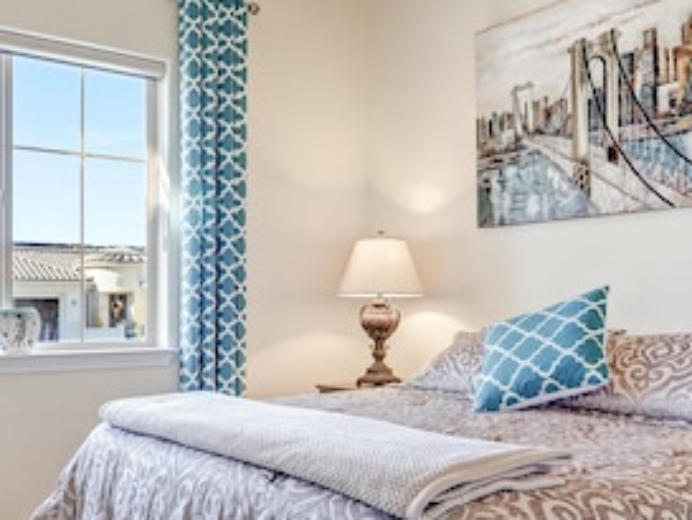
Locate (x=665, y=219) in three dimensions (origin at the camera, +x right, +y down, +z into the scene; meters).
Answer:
(1.16, -0.14, 3.01)

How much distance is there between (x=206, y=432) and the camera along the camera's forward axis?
6.49 ft

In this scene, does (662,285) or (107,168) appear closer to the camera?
(662,285)

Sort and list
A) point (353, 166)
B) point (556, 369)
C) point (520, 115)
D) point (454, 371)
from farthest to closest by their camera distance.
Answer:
point (353, 166), point (520, 115), point (454, 371), point (556, 369)

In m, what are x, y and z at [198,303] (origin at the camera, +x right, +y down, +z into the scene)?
(-0.66, 0.20, 3.67)

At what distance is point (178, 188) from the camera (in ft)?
12.3

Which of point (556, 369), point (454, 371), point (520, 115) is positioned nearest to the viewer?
point (556, 369)

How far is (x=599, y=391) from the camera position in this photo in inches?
97.0

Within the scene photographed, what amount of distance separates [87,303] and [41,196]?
19.4 inches

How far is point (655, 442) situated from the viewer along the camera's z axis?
195cm

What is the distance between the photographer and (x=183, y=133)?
12.2ft

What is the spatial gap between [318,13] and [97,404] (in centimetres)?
223

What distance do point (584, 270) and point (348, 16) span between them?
77.0 inches

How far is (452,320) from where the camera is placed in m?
3.88

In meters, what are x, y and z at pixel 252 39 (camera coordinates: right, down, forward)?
(-0.45, -1.05, 4.02)

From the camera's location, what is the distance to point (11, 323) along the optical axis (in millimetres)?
3329

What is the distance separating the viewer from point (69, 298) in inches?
140

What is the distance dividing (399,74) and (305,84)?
48 centimetres

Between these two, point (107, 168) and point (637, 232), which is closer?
point (637, 232)

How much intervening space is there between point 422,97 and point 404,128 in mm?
179

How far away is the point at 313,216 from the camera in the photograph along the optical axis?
4.20m

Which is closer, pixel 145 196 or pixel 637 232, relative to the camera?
pixel 637 232

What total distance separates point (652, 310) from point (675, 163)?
54 centimetres
